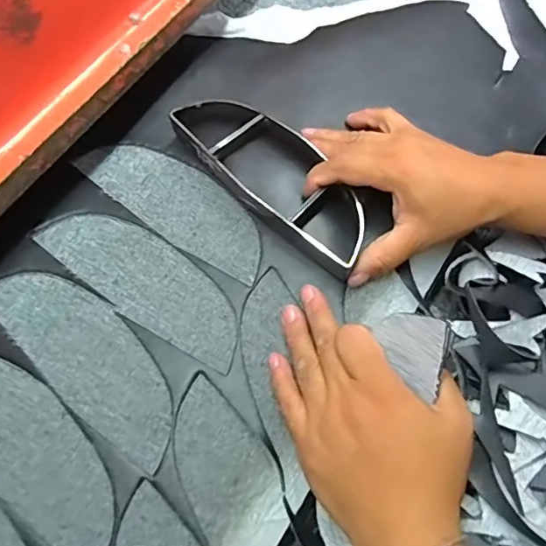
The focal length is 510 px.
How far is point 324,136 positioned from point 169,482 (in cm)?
26.9

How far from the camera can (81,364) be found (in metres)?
0.37

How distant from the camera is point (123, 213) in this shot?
0.41m

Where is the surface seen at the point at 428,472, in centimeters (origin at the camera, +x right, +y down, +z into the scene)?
(8.6, 10.7, 29.4)

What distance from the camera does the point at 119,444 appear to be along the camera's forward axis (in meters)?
0.35

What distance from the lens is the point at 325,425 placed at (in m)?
0.32

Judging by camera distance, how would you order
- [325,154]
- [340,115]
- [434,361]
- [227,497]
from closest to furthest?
1. [434,361]
2. [227,497]
3. [325,154]
4. [340,115]

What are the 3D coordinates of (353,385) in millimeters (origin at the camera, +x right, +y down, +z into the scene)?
(49, 66, 317)

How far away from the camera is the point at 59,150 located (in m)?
0.37

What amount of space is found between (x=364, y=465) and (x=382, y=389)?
0.137ft

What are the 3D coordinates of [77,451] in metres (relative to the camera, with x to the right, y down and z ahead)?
(-0.125, 0.112, 0.355)

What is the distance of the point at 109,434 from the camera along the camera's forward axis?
14.03 inches

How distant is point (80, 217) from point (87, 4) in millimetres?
159

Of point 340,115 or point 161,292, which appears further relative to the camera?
point 340,115

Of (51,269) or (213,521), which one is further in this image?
(51,269)

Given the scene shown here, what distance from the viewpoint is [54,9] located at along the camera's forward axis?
32.5 centimetres

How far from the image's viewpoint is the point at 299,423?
33.2 centimetres

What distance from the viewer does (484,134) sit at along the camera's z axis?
1.397 ft

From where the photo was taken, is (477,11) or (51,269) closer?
(51,269)

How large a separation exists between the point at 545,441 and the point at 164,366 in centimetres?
25.8

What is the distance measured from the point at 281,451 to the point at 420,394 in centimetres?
9.6

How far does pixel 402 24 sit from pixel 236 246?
27.4 centimetres

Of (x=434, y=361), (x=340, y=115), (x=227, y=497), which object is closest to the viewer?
(x=434, y=361)
